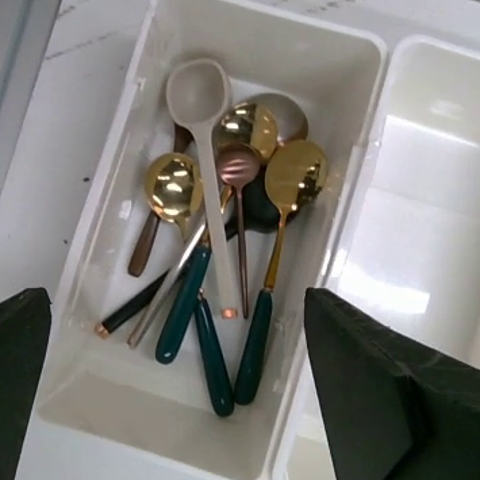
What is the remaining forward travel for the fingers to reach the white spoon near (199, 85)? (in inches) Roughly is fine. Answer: 9 in
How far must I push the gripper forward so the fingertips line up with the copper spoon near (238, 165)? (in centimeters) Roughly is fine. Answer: 18 cm
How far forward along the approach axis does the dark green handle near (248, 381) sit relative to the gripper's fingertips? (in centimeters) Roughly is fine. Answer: 7 cm
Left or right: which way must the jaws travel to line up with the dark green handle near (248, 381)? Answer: right
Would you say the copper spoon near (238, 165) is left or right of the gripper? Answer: right
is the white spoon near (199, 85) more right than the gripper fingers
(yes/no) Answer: yes
